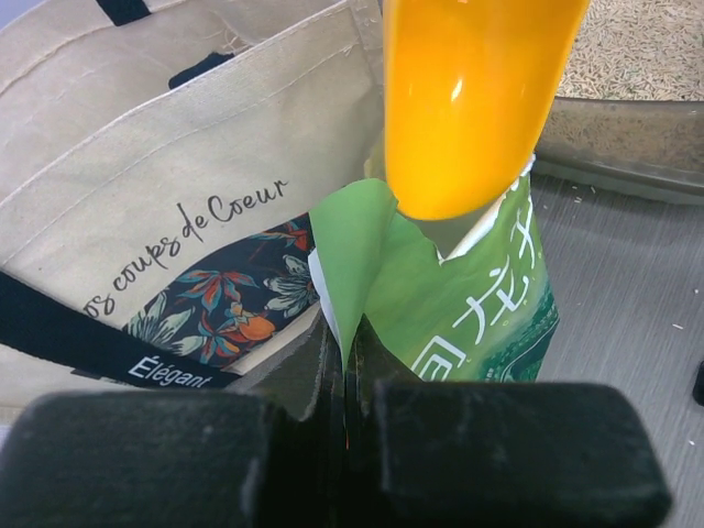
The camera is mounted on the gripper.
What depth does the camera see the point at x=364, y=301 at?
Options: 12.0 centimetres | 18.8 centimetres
12.0 centimetres
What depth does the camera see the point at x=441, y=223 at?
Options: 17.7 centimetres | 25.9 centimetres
17.7 centimetres
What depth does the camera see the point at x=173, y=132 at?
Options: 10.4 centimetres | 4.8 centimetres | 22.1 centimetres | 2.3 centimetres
22.1 centimetres
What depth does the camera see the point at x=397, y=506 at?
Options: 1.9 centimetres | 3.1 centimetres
3.1 centimetres
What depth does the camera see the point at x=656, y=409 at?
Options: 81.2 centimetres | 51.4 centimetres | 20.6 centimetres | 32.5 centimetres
32.5 centimetres
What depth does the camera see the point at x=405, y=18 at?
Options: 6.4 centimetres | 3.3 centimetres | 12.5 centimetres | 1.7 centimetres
12.5 centimetres
